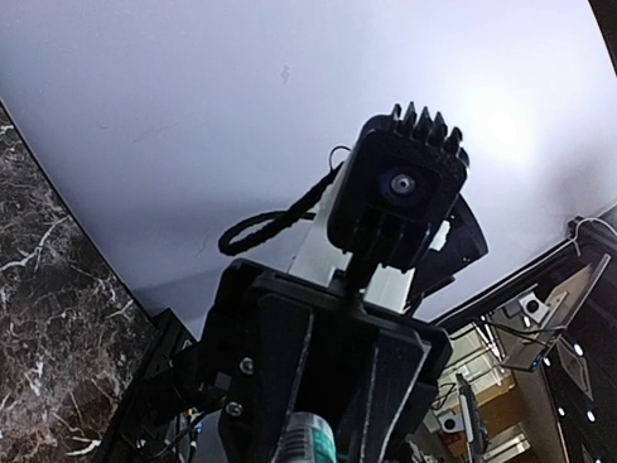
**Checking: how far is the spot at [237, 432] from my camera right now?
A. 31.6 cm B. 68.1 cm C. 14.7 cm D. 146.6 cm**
C

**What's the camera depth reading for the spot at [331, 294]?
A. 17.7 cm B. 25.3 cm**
A

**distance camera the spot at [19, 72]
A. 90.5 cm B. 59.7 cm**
B

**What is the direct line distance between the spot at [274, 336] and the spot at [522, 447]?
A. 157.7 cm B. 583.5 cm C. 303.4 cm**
B

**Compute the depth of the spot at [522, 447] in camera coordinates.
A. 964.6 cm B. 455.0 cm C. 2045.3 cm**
B

